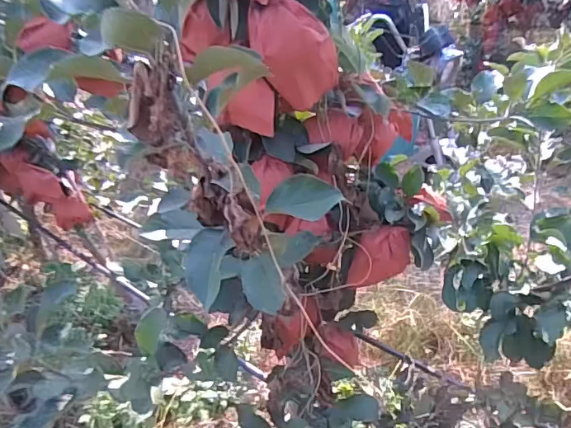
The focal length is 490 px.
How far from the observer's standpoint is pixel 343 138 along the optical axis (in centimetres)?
74.4

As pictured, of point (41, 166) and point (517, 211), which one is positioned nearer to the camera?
point (517, 211)

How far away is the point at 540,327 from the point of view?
710 millimetres

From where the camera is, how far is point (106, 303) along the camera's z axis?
1906 millimetres

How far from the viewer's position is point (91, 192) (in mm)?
1803

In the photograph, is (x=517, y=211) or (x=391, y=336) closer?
(x=517, y=211)

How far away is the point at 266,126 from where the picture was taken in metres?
0.688

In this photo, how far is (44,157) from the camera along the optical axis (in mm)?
1455

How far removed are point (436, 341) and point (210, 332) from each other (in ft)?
3.229

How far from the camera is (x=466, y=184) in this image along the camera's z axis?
126.7 cm

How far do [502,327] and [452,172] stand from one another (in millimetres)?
607

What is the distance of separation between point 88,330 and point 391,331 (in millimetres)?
1099

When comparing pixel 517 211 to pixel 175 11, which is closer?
pixel 175 11

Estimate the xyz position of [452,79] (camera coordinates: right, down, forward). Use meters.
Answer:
(0.801, -0.641, 2.325)

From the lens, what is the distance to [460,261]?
2.548 ft

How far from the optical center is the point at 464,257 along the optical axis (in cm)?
76.0

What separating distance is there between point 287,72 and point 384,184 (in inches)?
10.55

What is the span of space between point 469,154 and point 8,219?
1904 mm

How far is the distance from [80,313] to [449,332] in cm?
135.5

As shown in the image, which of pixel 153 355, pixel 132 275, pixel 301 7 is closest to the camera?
pixel 301 7

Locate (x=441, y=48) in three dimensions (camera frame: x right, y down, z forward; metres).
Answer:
(0.739, -0.784, 2.319)

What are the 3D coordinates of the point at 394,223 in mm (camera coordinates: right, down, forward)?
(167, 15, 739)

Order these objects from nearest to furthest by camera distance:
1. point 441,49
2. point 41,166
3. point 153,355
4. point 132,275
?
point 153,355 → point 132,275 → point 41,166 → point 441,49
